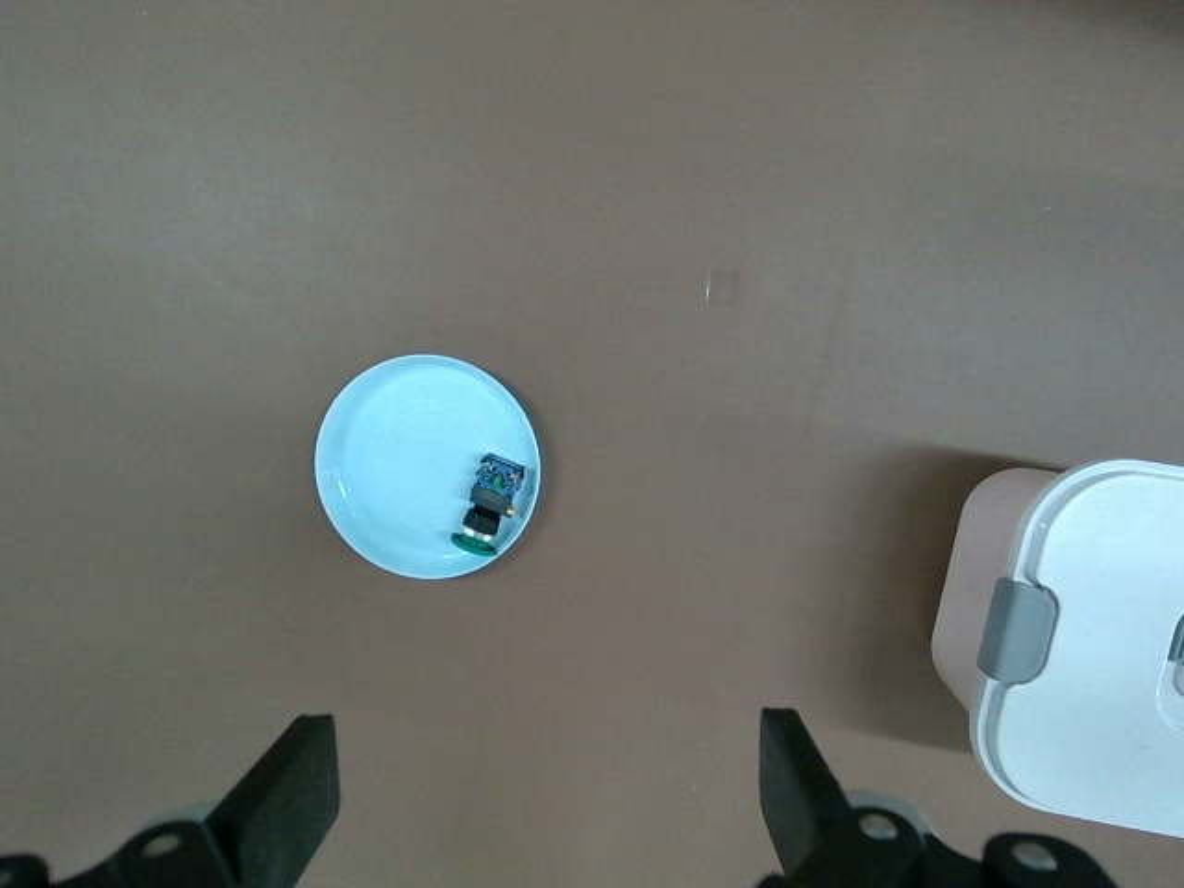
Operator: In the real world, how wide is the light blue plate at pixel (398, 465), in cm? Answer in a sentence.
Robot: The light blue plate at pixel (398, 465) is approximately 18.8 centimeters in width.
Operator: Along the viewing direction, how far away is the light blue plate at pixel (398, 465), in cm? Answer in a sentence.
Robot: The light blue plate at pixel (398, 465) sits 59.9 centimeters from the camera.
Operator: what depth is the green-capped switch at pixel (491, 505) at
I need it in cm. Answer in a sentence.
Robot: Looking through the camera, the green-capped switch at pixel (491, 505) is about 57.5 centimeters away.
